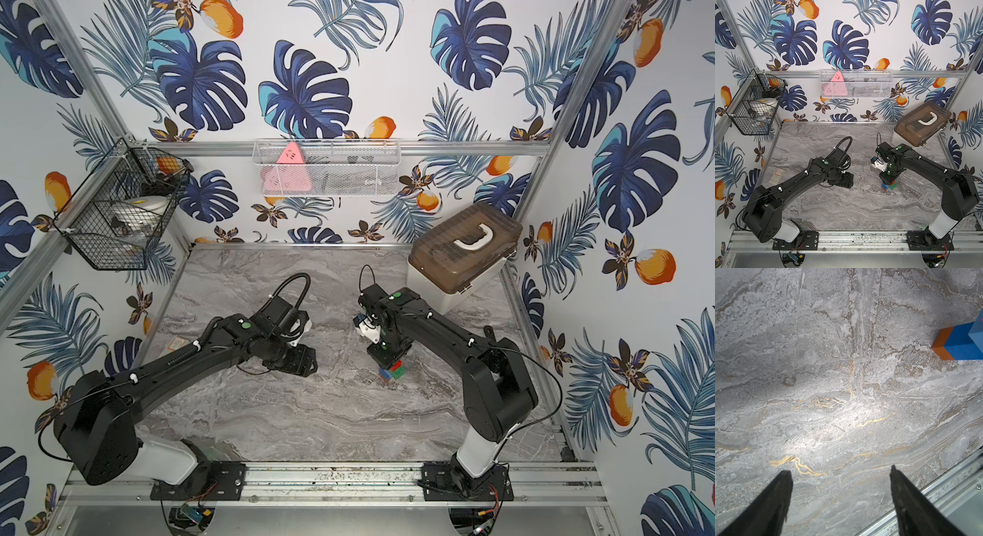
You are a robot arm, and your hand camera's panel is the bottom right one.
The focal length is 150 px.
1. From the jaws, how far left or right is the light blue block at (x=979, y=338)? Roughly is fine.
Right by 14 cm.
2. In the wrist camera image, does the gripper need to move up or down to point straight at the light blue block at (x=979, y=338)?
Up.
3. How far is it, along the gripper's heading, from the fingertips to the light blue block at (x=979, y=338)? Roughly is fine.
10 cm.
